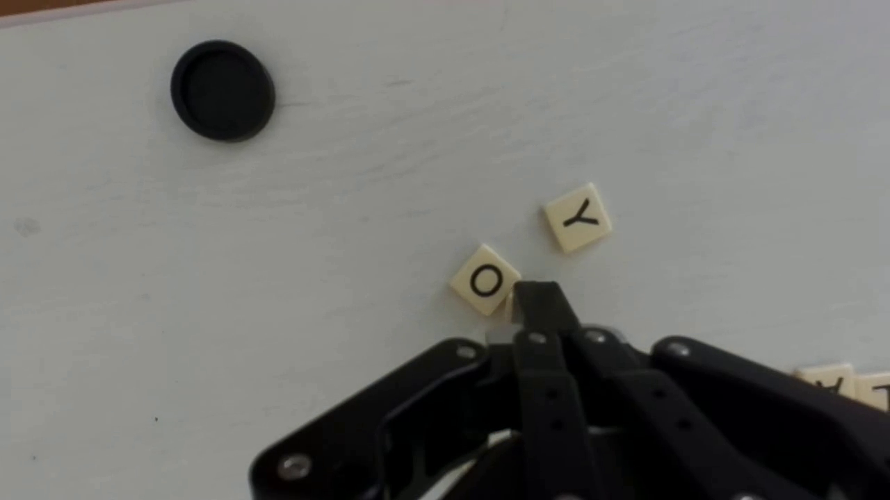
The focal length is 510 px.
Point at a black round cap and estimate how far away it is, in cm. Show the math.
Position in the image: (223, 89)
Edges: (170, 91), (274, 91)
Apparent size = 274 - 170 = 104 px
Physical size: about 3.3 cm
Distance from the camera = focal length * physical size / apparent size = 510 * 3.3 / 104 = 16.2 cm
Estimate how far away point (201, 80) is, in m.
0.168
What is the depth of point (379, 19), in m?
0.171
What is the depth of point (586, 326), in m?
0.135
